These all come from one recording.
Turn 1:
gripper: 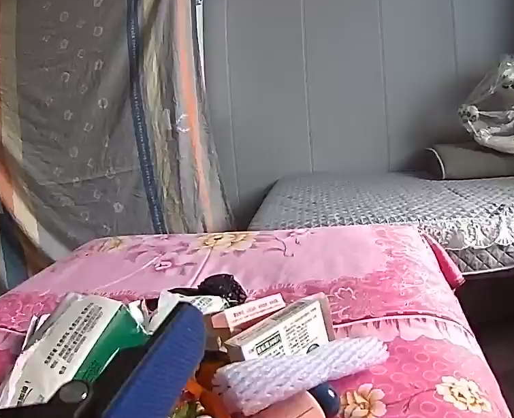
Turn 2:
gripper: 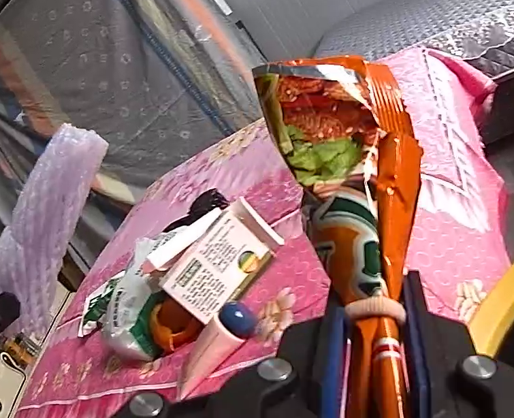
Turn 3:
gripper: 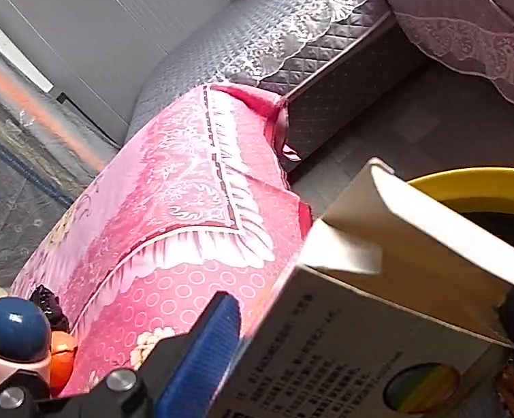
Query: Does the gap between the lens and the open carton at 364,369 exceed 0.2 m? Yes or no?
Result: no
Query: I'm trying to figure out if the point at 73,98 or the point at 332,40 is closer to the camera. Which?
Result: point at 332,40
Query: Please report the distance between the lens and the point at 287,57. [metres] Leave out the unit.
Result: 1.07
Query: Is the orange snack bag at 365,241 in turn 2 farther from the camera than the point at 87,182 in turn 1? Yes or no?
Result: no
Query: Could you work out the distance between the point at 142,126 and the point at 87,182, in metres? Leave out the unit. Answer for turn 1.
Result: 0.36
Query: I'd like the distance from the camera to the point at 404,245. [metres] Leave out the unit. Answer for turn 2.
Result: 0.11
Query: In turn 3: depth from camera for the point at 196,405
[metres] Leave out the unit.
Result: 0.09
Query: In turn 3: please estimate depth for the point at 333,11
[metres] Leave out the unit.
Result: 1.03
